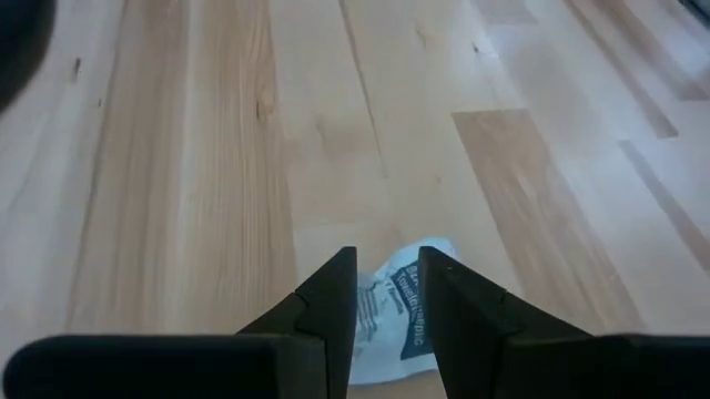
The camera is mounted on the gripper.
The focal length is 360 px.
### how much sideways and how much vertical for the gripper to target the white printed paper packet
Right by 0.2 cm, down by 3.4 cm.

